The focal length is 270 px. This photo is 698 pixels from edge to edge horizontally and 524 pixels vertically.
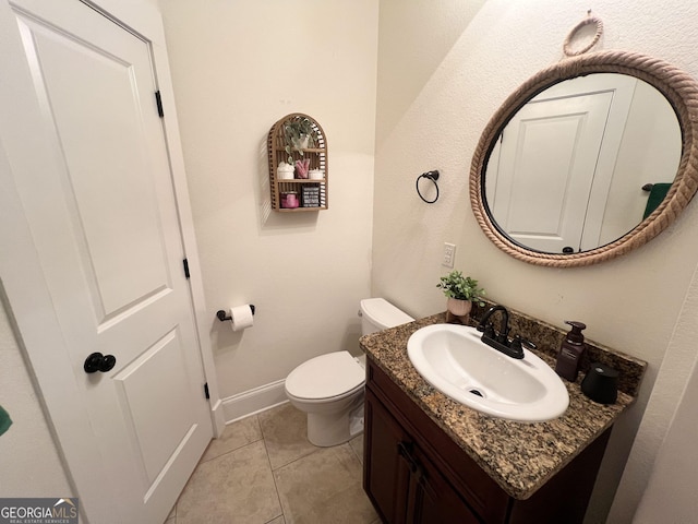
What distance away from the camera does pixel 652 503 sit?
631mm

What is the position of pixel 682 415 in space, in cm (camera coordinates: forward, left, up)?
(58, -73, -33)

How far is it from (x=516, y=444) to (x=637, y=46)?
1.06m

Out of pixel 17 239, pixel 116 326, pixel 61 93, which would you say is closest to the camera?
pixel 17 239

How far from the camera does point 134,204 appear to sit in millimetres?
981

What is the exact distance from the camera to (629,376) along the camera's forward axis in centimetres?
76

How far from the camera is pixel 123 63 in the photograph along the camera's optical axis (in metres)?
0.94

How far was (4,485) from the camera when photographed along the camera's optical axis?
0.59 meters

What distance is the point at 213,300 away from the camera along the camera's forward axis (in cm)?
148

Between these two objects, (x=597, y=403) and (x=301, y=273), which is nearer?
(x=597, y=403)

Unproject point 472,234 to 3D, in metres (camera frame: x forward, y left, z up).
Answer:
(1.18, -0.55, 0.12)

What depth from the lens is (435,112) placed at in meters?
1.27

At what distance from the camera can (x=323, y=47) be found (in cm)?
146

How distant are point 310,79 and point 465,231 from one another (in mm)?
1176

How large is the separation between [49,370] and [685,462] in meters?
1.53

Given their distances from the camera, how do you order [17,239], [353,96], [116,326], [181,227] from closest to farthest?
1. [17,239]
2. [116,326]
3. [181,227]
4. [353,96]

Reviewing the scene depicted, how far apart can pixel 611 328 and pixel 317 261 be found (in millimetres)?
1383

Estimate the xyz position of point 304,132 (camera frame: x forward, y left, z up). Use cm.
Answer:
(143, 24, 70)

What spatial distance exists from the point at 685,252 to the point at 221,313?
1794mm

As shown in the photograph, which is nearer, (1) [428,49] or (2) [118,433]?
(2) [118,433]

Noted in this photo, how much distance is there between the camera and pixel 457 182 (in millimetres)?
1205

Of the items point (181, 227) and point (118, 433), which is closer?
point (118, 433)

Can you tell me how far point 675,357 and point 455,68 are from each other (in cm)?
123
